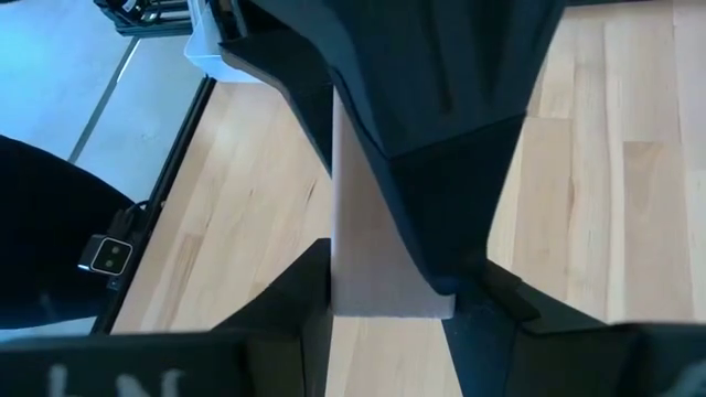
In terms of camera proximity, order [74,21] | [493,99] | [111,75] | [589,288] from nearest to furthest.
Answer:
[493,99]
[589,288]
[111,75]
[74,21]

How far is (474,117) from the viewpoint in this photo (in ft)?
0.212

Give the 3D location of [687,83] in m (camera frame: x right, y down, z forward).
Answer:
(0.354, -0.123, 0.374)

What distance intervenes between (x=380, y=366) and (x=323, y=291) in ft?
1.056

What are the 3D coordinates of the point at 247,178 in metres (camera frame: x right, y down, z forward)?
(-0.146, -0.031, 0.500)

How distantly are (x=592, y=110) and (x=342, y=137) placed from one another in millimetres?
418

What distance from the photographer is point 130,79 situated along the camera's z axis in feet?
6.857

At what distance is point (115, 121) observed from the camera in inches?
78.09

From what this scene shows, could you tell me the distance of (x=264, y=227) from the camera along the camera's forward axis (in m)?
0.462

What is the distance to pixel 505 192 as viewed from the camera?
1.273 feet

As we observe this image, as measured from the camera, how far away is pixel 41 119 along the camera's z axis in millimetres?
2120

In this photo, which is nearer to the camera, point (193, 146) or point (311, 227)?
point (311, 227)

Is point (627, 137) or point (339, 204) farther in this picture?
point (627, 137)

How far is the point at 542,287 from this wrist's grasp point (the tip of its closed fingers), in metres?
0.298

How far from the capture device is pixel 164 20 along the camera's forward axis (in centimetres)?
70.2

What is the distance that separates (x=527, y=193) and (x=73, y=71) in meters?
2.780

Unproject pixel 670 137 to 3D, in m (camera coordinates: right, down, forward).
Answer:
(0.322, -0.064, 0.359)

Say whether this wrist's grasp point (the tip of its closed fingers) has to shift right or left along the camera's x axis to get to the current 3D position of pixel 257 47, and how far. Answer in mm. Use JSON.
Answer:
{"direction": "left", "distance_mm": 42}

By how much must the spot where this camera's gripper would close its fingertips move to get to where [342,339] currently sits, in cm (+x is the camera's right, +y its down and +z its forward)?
(-2.1, 12.9, 27.1)

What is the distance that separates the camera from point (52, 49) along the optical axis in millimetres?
2308

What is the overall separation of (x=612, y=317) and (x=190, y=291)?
1.520ft

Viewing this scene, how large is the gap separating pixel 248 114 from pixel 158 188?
0.578ft

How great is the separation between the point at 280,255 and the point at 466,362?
377mm

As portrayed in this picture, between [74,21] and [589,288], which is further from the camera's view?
[74,21]

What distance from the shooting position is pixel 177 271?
0.476 metres

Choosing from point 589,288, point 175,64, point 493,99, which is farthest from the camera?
point 175,64

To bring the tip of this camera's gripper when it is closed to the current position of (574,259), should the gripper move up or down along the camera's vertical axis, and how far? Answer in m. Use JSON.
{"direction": "down", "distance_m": 0.039}
